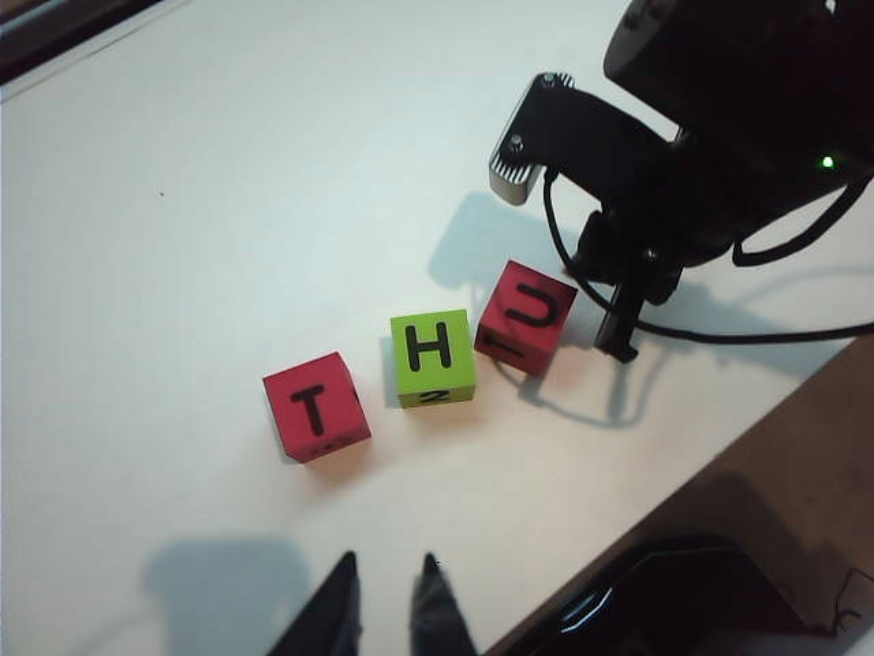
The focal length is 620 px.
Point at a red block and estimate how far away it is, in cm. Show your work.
Pixel: (320, 420)
Edge pixels: (300, 365), (331, 452)
Apparent size = √((331 - 300)² + (452 - 365)²) = 92 px
Physical size ≈ 6.1 cm
Distance from the camera = focal length × physical size / apparent size = 620 × 6.1 / 92 = 41.1 cm
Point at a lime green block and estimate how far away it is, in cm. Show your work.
Pixel: (434, 369)
Edge pixels: (428, 313), (438, 402)
Apparent size = √((438 - 428)² + (402 - 313)²) = 90 px
Physical size ≈ 6.1 cm
Distance from the camera = focal length × physical size / apparent size = 620 × 6.1 / 90 = 42.0 cm
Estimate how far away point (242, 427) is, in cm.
42.9
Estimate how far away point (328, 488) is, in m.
0.417
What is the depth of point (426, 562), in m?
0.392
